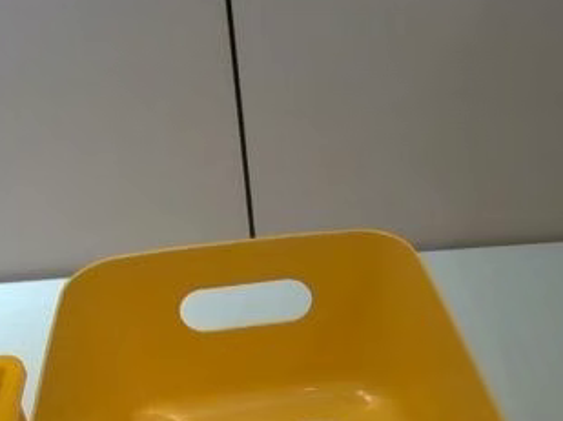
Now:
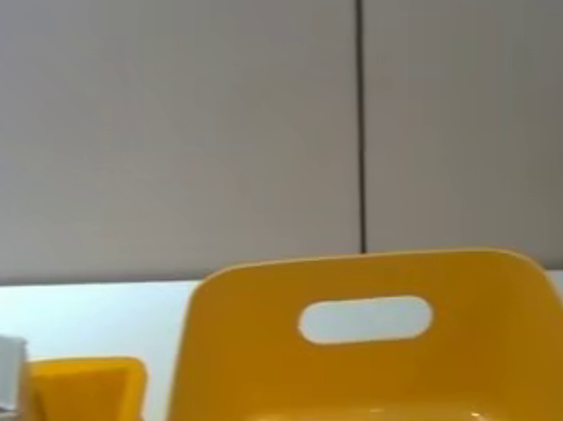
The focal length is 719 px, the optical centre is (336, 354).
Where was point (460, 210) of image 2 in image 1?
[344, 195]
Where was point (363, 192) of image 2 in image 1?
[247, 181]
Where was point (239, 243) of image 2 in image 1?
[126, 236]
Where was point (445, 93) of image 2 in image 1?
[319, 81]
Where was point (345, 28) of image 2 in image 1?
[214, 17]
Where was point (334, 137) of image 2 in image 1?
[213, 127]
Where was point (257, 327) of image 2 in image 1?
[137, 318]
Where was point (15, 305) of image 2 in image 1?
out of view
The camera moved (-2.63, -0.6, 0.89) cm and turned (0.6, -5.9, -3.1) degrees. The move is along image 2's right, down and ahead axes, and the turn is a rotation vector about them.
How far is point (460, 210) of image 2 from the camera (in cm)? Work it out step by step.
In image 1: (344, 195)
Lens distortion: small
Without the rotation = (344, 195) rotated by (-0.6, 5.9, 3.1) degrees = (427, 204)
Shift in x = 427 - 460 = -33 px
Pixels from centre = 427 - 336 = 91 px
Depth = (focal length · move right - pixels from centre · move ahead) / shift = (719 · (-2.63) - 91 · 0.89) / (-33) = (-1890.97 - 80.99) / (-33) = -1971.96 / (-33) = 59.8 cm
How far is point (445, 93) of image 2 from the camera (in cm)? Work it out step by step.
In image 1: (319, 81)
Lens distortion: small
Without the rotation = (319, 81) rotated by (-0.6, 5.9, 3.1) degrees = (408, 90)
Shift in x = 408 - 445 = -37 px
Pixels from centre = 408 - 336 = 72 px
Depth = (focal length · move right - pixels from centre · move ahead) / shift = (719 · (-2.63) - 72 · 0.89) / (-37) = (-1890.97 - 64.08) / (-37) = -1955.05 / (-37) = 52.8 cm
